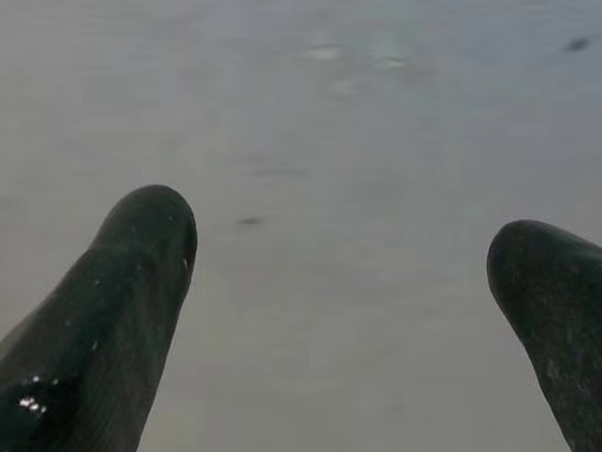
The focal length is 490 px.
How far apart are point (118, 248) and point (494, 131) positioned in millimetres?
309

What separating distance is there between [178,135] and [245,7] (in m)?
0.11

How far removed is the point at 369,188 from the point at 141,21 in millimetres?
199

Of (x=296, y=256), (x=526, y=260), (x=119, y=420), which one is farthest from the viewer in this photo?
(x=296, y=256)

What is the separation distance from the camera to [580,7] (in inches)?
10.99

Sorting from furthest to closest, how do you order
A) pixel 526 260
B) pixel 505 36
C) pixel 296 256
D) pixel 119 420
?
1. pixel 296 256
2. pixel 505 36
3. pixel 526 260
4. pixel 119 420

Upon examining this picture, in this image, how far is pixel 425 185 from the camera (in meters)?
0.36

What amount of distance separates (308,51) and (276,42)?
22mm

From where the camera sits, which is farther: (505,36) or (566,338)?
(505,36)

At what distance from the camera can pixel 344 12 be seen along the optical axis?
0.30 metres

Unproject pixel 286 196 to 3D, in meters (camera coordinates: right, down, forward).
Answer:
(-0.011, -0.024, 0.384)

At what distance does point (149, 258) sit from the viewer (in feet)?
0.25

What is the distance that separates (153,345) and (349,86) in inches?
10.95

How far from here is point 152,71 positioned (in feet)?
1.12

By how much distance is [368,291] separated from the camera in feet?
1.39

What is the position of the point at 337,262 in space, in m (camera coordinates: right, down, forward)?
(0.032, 0.031, 0.413)

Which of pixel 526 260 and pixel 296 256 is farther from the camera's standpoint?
pixel 296 256

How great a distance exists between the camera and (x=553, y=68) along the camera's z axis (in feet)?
0.99

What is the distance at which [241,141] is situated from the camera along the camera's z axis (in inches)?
14.26

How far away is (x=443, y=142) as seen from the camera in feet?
1.12

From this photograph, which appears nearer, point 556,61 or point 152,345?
point 152,345

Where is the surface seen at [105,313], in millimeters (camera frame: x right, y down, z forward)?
(-25, 11, 64)

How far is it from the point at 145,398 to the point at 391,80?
0.28m
